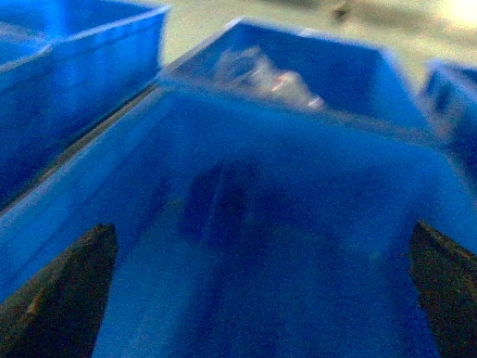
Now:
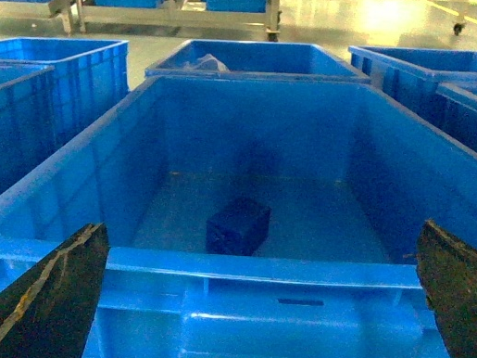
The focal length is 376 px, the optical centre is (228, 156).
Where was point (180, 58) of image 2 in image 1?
[216, 49]
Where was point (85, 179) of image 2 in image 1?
out of view
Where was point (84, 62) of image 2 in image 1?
[103, 38]
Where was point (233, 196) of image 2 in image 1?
[235, 255]
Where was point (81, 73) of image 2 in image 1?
[97, 52]
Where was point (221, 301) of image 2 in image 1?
out of view
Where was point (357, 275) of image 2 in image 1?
out of view
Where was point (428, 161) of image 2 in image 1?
out of view
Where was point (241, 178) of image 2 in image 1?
[252, 227]
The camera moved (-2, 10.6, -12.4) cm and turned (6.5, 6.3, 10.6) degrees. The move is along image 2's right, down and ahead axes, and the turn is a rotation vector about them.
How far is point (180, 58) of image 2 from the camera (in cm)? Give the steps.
Match in image 1: (216, 49)
Lens distortion: small
With the camera's turn undone = (216, 49) rotated by (-6.5, -6.3, -10.6) degrees = (160, 100)
Shift in y = 100 - 58 = 42 px
Pixels from centre = 100 - 156 = -56 px
Depth = (focal length * move down - pixels from centre * move ahead) / shift = (376 * 10.6 - (-56) * (-12.4)) / 42 = (3985.6 - 694.4) / 42 = 3291.2 / 42 = 78.4 cm
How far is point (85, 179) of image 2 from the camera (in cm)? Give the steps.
Match in image 1: out of view, so can't triangulate
Depth: about 29.0 cm
